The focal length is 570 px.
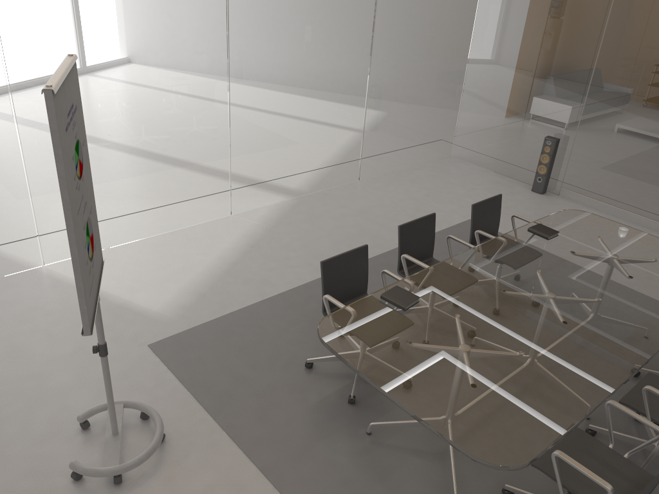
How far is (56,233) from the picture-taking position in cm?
485

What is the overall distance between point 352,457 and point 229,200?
3.36 m

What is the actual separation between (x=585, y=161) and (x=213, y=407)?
536 centimetres

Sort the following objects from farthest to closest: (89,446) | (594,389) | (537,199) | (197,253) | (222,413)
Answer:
(537,199)
(197,253)
(222,413)
(89,446)
(594,389)

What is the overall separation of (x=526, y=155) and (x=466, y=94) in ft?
3.98

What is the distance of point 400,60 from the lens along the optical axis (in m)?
6.80

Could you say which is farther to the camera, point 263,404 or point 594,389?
point 263,404

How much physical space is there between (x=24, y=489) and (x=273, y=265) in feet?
8.78

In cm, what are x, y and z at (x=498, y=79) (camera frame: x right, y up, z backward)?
(218, 217, -738)

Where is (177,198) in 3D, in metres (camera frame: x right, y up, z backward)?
(-1.47, 0.47, -5.51)

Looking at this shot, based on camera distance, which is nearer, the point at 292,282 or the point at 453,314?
the point at 453,314

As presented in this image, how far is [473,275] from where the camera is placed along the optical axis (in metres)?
3.79

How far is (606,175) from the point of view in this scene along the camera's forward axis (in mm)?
6652

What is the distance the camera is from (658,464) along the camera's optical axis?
3395 mm

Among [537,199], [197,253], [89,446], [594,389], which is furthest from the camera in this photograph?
[537,199]

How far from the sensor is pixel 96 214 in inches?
114

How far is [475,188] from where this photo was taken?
7192 mm

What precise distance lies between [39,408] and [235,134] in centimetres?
315

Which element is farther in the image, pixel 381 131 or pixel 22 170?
pixel 381 131

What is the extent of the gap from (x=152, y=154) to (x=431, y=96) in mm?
3895

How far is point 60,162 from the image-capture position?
83.1 inches

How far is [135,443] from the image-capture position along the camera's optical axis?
327 cm

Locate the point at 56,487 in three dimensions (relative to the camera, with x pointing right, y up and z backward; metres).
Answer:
(-1.42, -1.26, -2.98)
